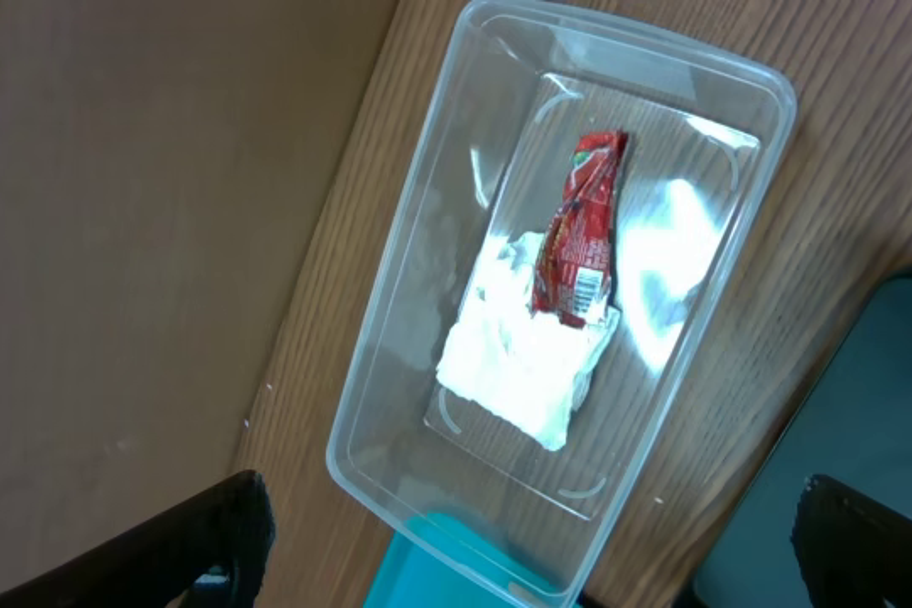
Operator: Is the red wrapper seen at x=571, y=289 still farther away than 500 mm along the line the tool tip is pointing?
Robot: nope
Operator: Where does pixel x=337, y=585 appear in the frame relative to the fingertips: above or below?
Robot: below
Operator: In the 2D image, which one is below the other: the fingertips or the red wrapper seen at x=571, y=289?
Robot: the fingertips
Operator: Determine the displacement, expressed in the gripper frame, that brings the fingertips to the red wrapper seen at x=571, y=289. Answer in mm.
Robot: 25 mm right / 70 mm down / 256 mm forward
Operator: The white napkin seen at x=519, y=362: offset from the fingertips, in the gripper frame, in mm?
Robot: 10 mm left / 130 mm down / 265 mm forward
